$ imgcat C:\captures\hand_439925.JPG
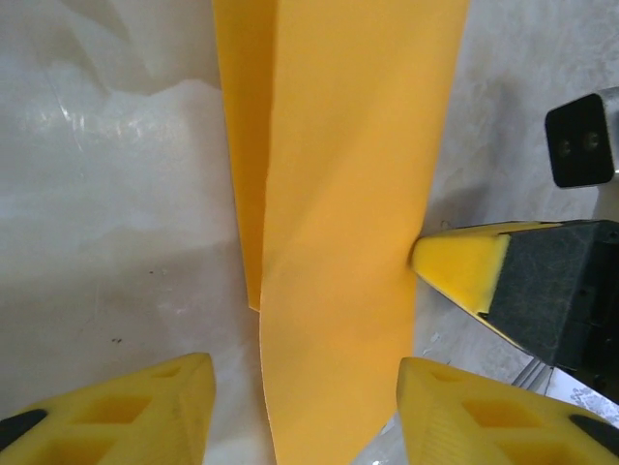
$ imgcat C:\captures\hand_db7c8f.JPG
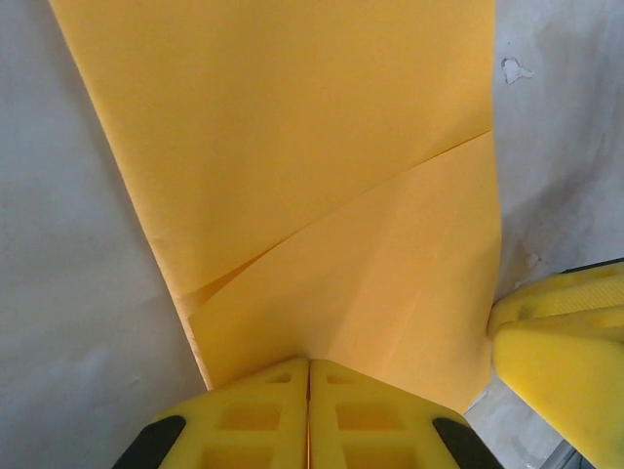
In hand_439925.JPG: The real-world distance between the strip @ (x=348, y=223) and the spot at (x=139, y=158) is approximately 3.0 inches.
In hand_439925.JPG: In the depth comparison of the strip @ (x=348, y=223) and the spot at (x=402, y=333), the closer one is the strip @ (x=348, y=223).
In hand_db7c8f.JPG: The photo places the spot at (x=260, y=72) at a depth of 2.7 inches.
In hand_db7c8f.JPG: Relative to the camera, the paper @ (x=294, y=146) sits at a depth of 3.0 inches.
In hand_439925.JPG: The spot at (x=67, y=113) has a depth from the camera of 2.8 inches.
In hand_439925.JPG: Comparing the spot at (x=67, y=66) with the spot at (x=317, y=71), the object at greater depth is the spot at (x=317, y=71).
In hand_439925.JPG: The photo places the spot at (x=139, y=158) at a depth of 3.2 inches.
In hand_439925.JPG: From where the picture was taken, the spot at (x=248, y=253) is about 4.3 inches away.
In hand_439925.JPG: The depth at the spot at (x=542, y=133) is 10.5 inches.
